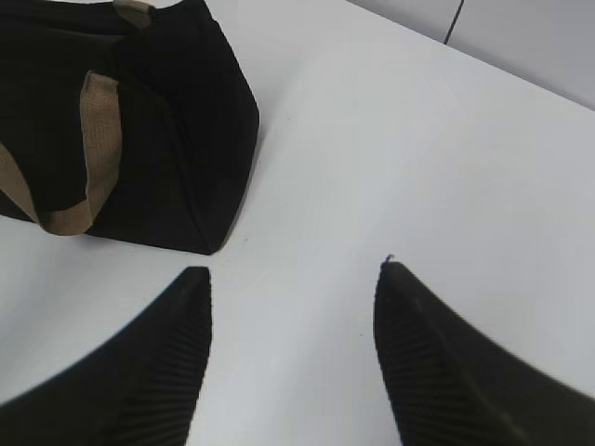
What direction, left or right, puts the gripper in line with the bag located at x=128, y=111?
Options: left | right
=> left
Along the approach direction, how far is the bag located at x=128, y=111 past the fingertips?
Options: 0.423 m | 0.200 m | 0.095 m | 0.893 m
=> 0.200 m
